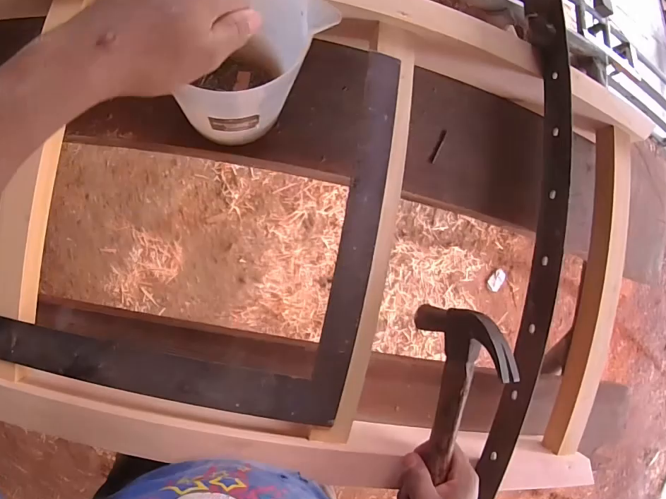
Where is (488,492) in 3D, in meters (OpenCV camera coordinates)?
(0.197, 0.268, 0.425)

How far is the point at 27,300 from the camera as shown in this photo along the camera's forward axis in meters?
0.374

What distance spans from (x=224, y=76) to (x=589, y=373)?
603mm

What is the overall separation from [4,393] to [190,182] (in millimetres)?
1010

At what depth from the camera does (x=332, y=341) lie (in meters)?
0.429

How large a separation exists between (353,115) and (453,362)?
312mm

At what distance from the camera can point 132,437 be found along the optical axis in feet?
1.210

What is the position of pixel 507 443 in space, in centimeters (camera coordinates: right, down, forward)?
(21.0, 20.8, 43.3)

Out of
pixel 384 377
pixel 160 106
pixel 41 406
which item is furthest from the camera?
pixel 384 377

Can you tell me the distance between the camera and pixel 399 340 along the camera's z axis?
1.408 meters

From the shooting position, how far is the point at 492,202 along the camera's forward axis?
57.6 cm

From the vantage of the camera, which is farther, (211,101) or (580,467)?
(580,467)

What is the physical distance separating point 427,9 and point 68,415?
1.923ft

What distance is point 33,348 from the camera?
14.00 inches

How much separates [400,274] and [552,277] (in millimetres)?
977

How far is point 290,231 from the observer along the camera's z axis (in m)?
1.365

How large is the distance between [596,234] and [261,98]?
487mm

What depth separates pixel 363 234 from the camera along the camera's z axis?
1.418 ft

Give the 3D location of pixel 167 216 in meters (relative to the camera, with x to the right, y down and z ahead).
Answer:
(-0.495, -0.107, 1.246)

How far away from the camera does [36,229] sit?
14.97 inches

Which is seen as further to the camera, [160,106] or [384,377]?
[384,377]

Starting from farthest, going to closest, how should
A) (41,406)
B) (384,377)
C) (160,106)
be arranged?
(384,377)
(160,106)
(41,406)
